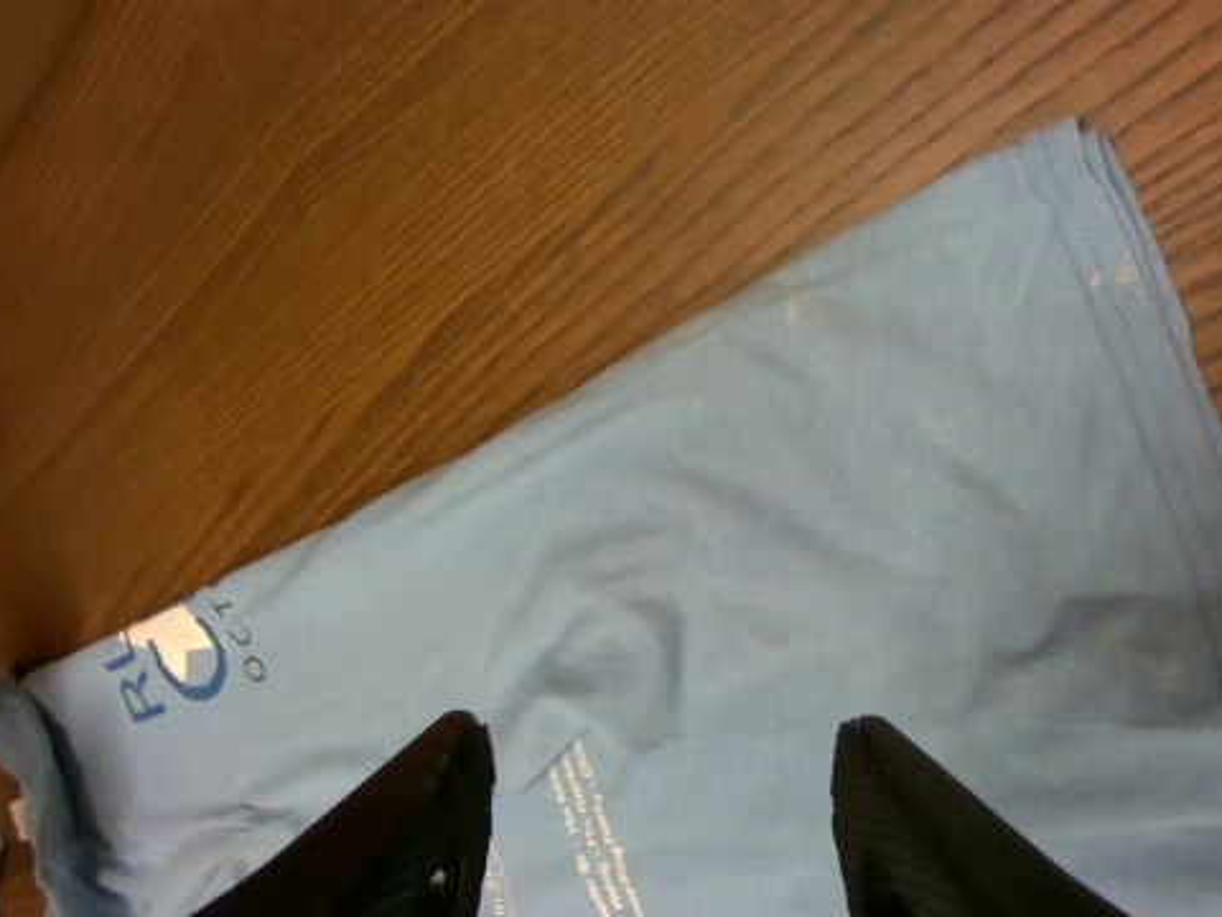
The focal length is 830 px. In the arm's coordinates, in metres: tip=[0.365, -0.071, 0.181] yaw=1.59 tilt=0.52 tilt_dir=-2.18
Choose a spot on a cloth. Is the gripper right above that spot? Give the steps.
Cloth: pixel (884, 505)
Spot straight below the gripper: (912, 496)
Gap right in the picture ≈ -0.009 m
Gap up in the picture ≈ -0.004 m
Picture right, in the arm's axes = (cos(yaw), sin(yaw)) = (cos(1.59), sin(1.59)) = (-0.019, 1.000)
Picture up, in the arm's axes = (-sin(yaw), cos(yaw)) = (-1.000, -0.019)
Move = gap right × picture right + gap up × picture up = -0.009 × (-0.019, 1.000) + (-0.004) × (-1.000, -0.019) = (0.004, -0.009) m
Target = tip + move = (0.365, -0.071) + (0.004, -0.009) = (0.369, -0.080) m
Length of the move = √(0.004² + (-0.009)²) = 0.010 m
Lined up (within 0.02 m)? 0.010 < 0.02, so yes
